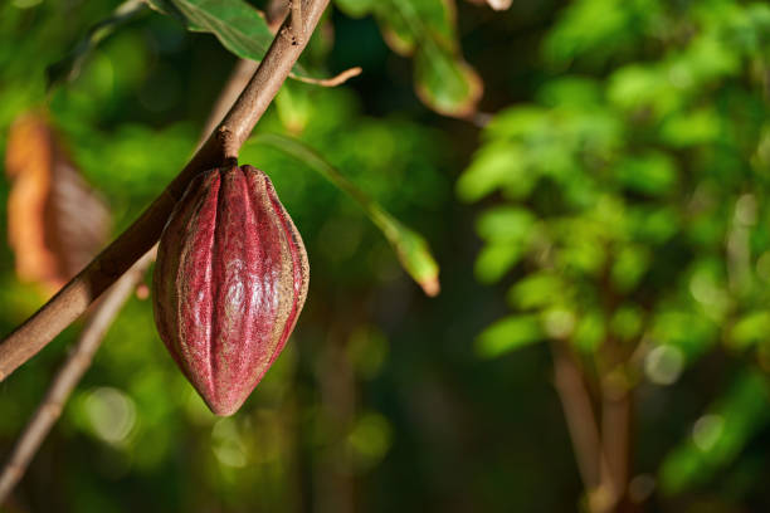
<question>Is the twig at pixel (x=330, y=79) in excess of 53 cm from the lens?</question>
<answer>yep</answer>
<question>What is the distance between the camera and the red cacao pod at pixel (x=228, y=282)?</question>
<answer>75.4 cm</answer>
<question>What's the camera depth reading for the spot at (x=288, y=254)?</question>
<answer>76.5 cm</answer>
